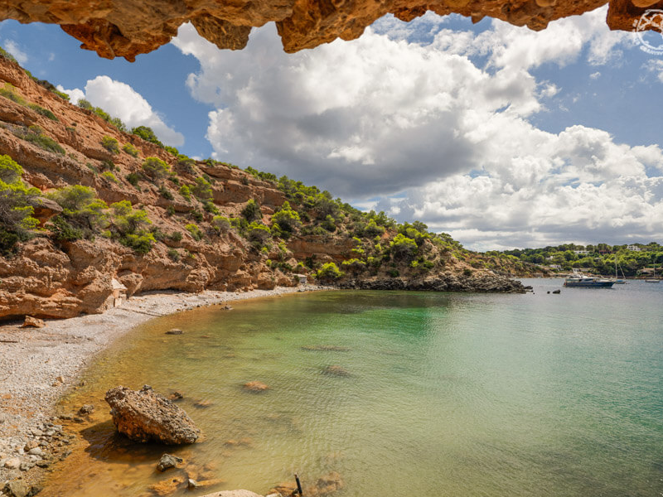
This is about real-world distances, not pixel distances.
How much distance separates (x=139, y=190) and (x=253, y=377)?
35.3m

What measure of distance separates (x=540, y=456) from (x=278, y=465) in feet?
23.8

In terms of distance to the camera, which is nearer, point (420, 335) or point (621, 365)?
point (621, 365)

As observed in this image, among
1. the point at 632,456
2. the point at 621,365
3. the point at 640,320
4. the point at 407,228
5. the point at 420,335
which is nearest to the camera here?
the point at 632,456

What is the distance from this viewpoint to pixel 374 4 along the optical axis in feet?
15.1

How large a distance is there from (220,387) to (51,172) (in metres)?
25.7

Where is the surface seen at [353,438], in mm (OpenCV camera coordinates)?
(622, 5619, 8227)

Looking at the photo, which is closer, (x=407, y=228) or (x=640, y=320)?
(x=640, y=320)

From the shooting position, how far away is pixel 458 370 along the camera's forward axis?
1452 cm

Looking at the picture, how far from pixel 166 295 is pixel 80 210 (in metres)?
13.9

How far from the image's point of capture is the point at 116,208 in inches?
1077

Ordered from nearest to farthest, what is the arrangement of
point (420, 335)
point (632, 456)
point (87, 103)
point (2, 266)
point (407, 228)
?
point (632, 456) < point (2, 266) < point (420, 335) < point (87, 103) < point (407, 228)

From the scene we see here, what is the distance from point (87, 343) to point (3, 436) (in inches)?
366

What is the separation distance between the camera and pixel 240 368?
42.1 feet

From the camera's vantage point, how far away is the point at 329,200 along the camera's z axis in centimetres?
7266

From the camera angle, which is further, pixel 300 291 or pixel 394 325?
pixel 300 291

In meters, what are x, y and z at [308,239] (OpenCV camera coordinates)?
(-5.42, -1.94, 63.45)

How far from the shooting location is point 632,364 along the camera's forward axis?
16.3m

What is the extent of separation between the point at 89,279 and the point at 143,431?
1640 centimetres

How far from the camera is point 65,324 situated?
51.5ft

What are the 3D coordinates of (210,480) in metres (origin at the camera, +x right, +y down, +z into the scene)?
(-2.69, 5.16, 5.99)

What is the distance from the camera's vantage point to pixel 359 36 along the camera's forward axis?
5364 mm

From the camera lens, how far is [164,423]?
274 inches
